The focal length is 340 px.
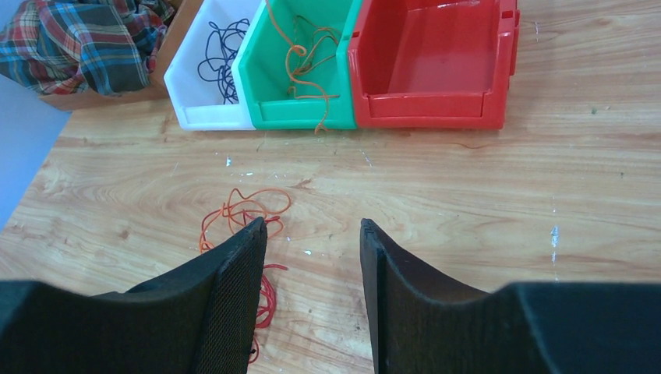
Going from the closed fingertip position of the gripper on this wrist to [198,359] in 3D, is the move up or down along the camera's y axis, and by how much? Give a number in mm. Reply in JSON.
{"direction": "down", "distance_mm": 17}

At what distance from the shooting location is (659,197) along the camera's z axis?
21.3cm

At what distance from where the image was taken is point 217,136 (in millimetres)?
434

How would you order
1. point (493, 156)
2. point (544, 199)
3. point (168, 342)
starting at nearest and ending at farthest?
point (168, 342)
point (544, 199)
point (493, 156)

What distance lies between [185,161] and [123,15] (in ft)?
0.84

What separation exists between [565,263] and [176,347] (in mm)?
244

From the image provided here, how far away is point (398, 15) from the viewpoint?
347 millimetres

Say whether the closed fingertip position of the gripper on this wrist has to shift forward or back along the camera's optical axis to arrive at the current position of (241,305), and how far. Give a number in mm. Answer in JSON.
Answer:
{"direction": "back", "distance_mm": 46}

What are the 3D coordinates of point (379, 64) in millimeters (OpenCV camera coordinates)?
(49, -113, 314)

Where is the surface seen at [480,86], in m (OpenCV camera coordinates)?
(0.137, -0.089, 0.299)

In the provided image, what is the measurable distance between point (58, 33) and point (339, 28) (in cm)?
38.7

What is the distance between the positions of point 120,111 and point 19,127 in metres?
0.23

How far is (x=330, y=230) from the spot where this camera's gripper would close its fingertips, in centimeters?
15.8

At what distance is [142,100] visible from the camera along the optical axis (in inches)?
22.07

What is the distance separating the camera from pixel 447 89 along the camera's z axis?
0.31 metres

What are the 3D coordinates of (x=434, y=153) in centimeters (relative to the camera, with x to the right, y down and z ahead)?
(9.4, -2.8, 29.2)

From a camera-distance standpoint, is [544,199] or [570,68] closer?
[544,199]

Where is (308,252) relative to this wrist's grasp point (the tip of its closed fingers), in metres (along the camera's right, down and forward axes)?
(-0.011, 0.042, 0.156)

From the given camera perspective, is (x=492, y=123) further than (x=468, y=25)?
No

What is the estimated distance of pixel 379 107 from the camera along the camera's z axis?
287 mm

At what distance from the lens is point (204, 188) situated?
0.40 m

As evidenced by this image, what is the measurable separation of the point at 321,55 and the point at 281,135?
0.11 meters

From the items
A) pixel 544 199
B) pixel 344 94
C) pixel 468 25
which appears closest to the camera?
pixel 544 199

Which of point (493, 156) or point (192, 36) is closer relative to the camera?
point (493, 156)

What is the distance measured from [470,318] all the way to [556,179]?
0.814 feet

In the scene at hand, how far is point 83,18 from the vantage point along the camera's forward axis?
0.46 m

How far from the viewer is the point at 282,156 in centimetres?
36.9
